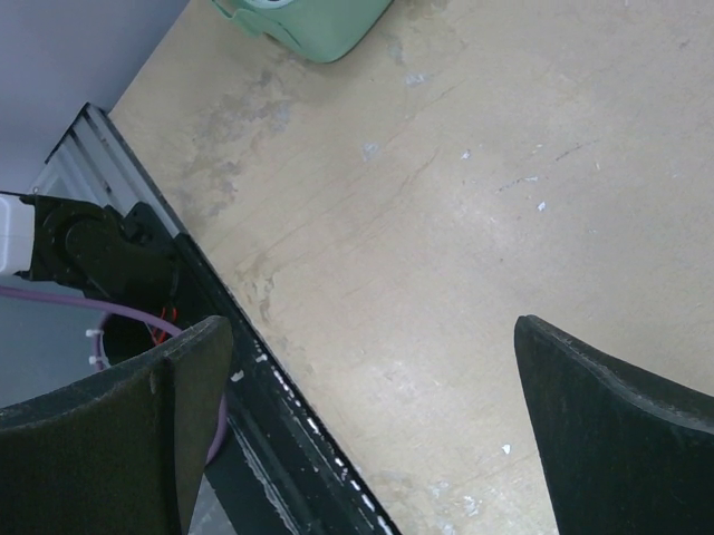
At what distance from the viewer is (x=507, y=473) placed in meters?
0.308

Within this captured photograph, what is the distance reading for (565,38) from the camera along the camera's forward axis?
347 millimetres

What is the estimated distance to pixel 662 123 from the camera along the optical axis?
30.4 cm

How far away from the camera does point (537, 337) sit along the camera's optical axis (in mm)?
127

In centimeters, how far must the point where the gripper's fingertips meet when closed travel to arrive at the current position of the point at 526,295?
20.7

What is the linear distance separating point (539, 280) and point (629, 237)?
6.1 cm

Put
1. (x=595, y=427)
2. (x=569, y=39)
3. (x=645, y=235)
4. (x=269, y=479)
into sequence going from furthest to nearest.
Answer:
(x=269, y=479) > (x=569, y=39) > (x=645, y=235) > (x=595, y=427)

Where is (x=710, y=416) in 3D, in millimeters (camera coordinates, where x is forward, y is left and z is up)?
(70, -53, -22)

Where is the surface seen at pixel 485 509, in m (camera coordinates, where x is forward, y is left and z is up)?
(0.309, -0.084, -0.159)

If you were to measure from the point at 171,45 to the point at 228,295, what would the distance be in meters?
0.323

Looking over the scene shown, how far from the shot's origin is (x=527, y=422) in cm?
30.8

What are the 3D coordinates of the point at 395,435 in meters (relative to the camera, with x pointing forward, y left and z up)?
(0.349, -0.028, -0.122)

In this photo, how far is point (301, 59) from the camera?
1.536ft

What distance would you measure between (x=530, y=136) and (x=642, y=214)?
0.310 ft

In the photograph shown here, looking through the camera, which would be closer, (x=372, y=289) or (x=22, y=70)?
(x=372, y=289)

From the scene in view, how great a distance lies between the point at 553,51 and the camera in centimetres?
34.9

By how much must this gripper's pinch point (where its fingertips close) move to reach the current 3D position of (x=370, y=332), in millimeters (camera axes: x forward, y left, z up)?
(226, -6, -33)

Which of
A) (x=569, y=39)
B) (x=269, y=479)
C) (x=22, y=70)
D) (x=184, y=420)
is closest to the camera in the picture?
(x=184, y=420)

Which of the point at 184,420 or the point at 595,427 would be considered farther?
the point at 184,420

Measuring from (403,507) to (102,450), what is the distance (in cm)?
29.9

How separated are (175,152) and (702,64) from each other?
0.476 metres

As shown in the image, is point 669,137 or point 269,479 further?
point 269,479

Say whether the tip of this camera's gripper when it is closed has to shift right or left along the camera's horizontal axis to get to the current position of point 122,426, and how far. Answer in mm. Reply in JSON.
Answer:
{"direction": "left", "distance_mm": 47}

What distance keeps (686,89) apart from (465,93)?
5.87 inches

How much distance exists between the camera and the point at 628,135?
1.026 ft

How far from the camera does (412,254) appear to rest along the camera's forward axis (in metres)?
0.371

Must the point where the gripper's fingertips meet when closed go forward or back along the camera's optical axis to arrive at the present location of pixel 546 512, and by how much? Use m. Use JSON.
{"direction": "forward", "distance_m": 0.143}
